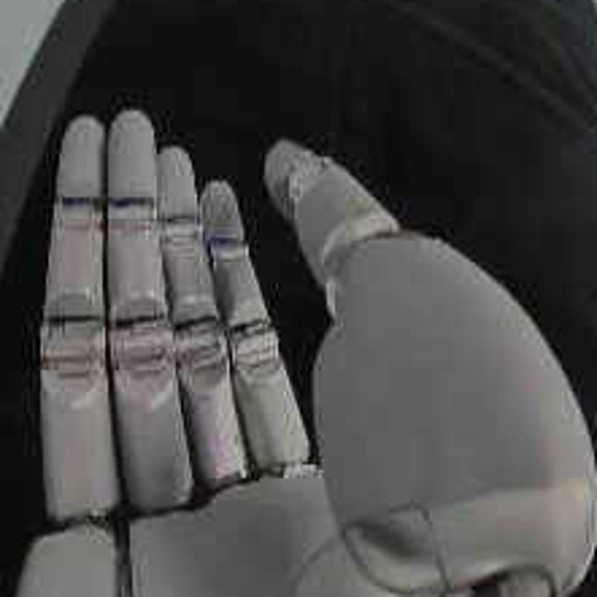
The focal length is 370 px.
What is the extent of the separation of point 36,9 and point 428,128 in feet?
2.70

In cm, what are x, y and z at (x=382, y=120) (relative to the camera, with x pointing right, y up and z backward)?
(19.2, 32.6, -77.6)

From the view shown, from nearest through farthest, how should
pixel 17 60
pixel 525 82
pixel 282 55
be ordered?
pixel 17 60 → pixel 282 55 → pixel 525 82

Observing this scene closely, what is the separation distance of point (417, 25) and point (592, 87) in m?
0.95

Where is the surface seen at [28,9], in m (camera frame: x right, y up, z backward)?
(-0.180, 0.146, -0.168)

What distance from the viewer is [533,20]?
1.05 m

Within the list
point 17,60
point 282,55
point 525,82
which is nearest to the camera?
point 17,60

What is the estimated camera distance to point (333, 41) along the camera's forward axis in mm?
773

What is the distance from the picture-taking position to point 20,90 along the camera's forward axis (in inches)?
7.63

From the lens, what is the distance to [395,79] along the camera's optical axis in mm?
806

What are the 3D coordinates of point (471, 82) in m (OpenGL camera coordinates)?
(0.490, 0.485, -0.880)

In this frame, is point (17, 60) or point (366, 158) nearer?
point (17, 60)

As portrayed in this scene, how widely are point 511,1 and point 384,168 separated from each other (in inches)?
36.89

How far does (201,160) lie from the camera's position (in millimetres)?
615

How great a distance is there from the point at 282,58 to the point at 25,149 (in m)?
0.63

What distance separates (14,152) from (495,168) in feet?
3.27

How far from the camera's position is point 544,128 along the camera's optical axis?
947 mm

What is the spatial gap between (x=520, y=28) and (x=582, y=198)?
0.54 m

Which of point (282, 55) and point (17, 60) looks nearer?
point (17, 60)

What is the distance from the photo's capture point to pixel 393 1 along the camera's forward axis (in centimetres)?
85.0

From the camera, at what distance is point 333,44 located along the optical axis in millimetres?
772

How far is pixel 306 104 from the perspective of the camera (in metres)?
0.73

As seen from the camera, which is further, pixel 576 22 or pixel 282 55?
pixel 576 22
